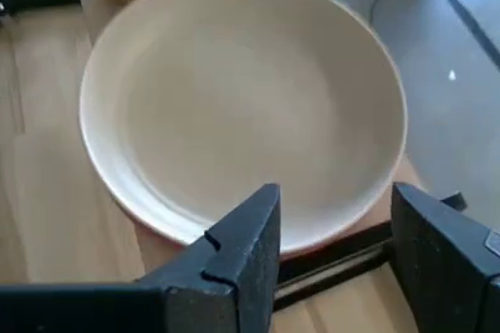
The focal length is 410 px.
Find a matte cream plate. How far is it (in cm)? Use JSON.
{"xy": [241, 97], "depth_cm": 27.5}
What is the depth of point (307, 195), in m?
0.250
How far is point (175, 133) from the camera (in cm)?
25.1
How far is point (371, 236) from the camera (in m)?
0.244
